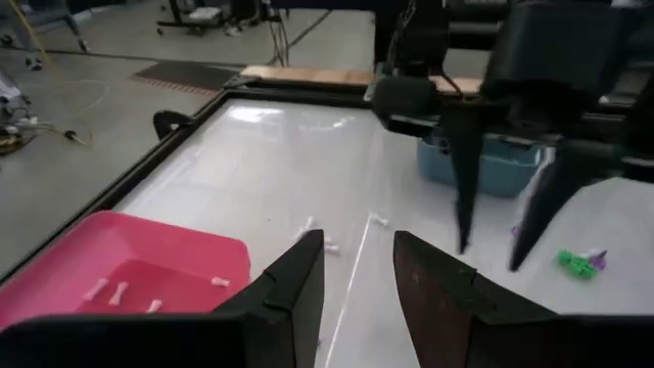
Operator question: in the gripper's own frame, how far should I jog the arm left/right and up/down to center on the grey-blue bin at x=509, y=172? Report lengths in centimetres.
20.1 cm right / 6.1 cm down
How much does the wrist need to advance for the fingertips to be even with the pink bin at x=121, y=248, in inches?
approximately 8.6 in
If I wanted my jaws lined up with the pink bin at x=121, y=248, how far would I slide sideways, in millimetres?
240 mm left
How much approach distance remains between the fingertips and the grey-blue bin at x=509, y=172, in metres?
approximately 0.276 m
